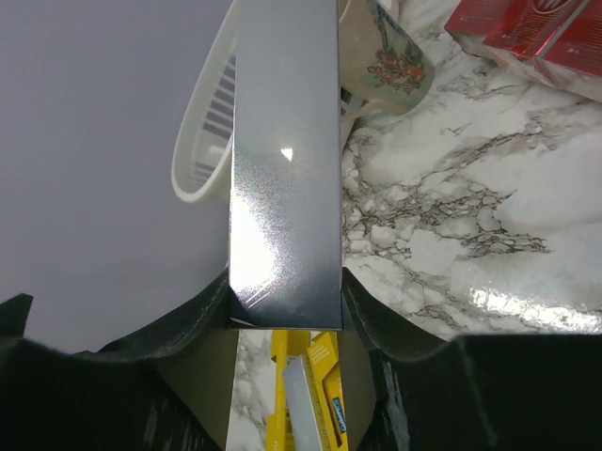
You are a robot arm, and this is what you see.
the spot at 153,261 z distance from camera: 683 mm
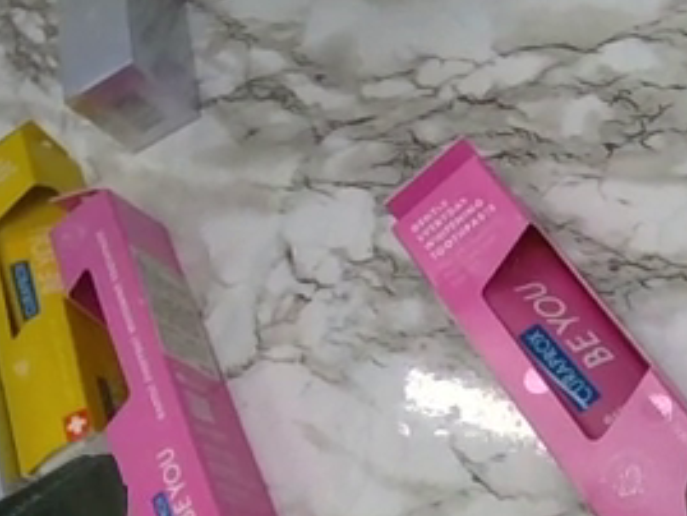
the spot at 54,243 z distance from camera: 407 mm
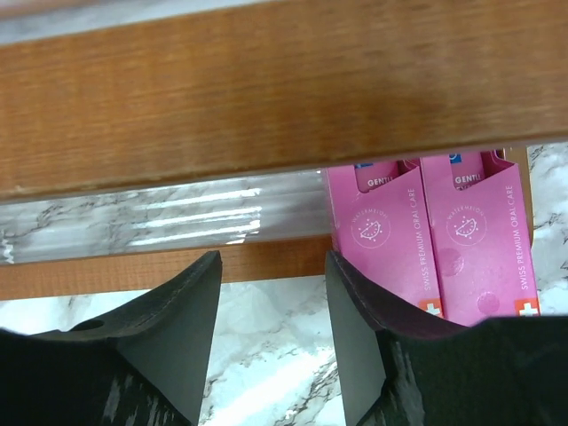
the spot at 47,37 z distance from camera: 43 mm
